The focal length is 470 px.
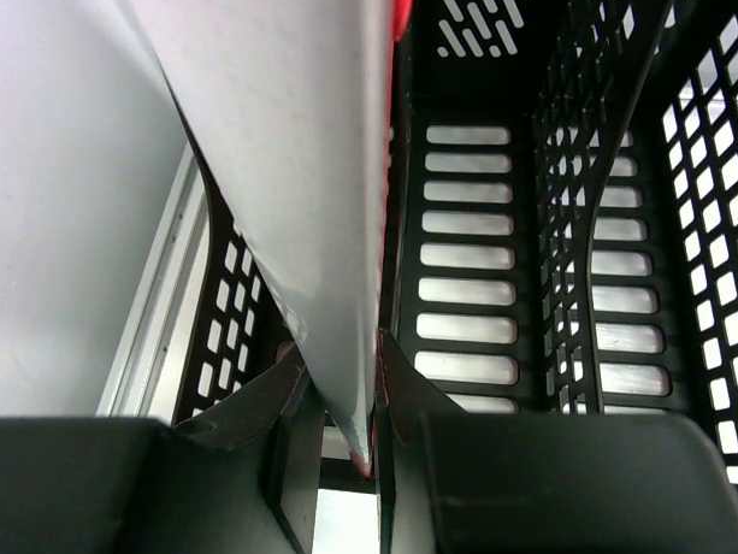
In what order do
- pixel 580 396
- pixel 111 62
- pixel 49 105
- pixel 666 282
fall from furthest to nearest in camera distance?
1. pixel 111 62
2. pixel 49 105
3. pixel 666 282
4. pixel 580 396

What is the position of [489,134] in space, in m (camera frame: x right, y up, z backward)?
(0.086, 0.102, -0.340)

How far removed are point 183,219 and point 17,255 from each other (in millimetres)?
118

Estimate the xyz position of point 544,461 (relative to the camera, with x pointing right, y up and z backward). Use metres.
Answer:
(0.012, -0.013, -0.032)

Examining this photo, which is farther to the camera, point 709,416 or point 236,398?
point 709,416

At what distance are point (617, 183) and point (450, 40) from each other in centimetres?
14.4

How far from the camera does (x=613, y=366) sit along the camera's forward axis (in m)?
0.267

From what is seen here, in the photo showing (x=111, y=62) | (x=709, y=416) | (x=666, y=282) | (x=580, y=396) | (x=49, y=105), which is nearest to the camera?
(x=580, y=396)

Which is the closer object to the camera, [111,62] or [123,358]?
[123,358]

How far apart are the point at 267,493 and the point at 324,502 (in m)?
0.214

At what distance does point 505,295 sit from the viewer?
291 mm

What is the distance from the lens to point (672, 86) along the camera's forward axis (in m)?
0.309

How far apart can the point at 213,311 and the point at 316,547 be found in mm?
137

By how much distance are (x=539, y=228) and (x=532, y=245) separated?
0.45 inches

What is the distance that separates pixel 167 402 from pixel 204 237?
127mm

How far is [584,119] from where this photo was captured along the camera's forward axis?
0.245m

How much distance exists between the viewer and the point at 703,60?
28.4cm

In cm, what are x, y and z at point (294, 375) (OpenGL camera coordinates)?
(-1.6, -2.2, -10.3)

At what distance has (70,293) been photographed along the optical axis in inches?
13.25

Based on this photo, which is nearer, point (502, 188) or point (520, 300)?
point (520, 300)

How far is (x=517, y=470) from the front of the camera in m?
0.031

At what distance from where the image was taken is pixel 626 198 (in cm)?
31.0

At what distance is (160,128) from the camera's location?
1.385 ft
